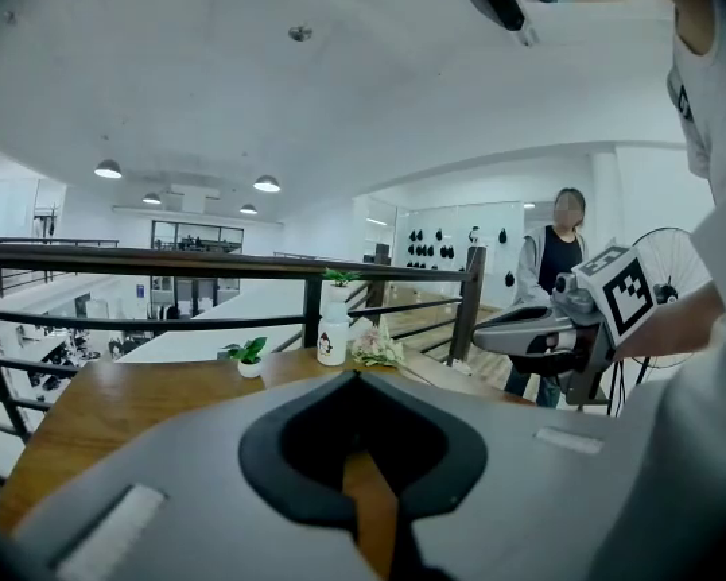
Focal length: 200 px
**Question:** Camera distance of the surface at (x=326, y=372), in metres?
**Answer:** 0.517

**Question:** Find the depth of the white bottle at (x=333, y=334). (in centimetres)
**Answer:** 53.4

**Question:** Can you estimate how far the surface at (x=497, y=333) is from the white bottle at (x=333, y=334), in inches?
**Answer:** 16.5

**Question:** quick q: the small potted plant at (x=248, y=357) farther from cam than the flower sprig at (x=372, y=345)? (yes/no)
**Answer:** No

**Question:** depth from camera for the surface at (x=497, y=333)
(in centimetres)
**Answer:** 18.1

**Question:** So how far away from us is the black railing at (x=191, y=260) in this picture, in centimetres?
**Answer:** 46.3

